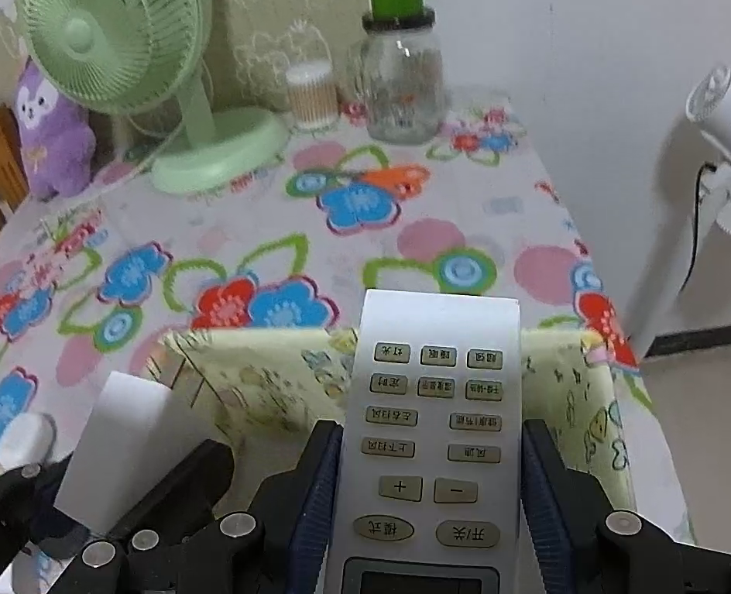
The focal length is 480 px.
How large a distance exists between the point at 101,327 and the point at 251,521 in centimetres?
35.4

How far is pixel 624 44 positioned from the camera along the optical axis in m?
0.506

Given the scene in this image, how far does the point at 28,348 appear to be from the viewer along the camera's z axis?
36.4cm

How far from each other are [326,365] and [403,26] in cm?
34.8

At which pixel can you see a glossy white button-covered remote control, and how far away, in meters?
(426, 518), 0.098 meters

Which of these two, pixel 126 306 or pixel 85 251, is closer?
pixel 126 306

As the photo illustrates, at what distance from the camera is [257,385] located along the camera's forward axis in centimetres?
22.0

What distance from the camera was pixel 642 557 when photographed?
0.060 meters

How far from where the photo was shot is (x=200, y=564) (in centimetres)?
6.8

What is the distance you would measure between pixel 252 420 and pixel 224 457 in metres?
0.115

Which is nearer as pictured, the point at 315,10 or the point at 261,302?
the point at 261,302

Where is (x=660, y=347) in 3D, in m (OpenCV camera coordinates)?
(0.750, 0.126, 1.047)

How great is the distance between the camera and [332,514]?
10.3 centimetres

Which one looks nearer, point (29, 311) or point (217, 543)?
point (217, 543)

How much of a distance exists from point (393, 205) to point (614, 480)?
0.318 m

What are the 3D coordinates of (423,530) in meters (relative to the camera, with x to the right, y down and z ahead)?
(0.012, 0.052, 0.096)

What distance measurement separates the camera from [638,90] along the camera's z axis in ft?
1.818

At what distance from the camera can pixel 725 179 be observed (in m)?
0.474
